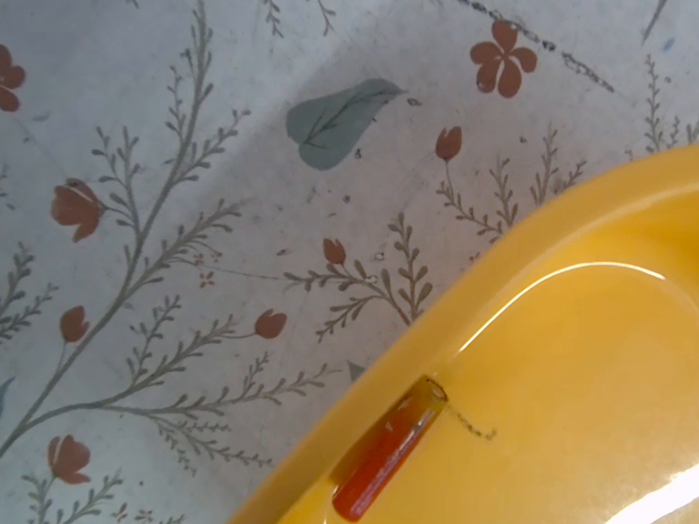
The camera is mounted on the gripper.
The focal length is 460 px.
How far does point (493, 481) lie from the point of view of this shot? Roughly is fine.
5 inches

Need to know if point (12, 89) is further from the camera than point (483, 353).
yep

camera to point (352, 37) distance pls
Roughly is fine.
5 inches

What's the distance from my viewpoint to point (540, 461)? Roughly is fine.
5 inches

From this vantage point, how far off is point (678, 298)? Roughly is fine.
4 inches

